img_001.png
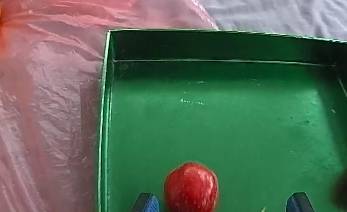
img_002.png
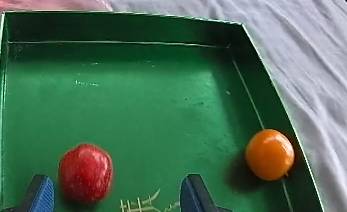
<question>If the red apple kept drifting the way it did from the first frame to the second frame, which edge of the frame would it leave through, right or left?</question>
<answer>left</answer>
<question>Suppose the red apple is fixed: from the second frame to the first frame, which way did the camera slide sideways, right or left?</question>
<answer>left</answer>
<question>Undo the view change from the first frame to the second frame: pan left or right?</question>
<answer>left</answer>
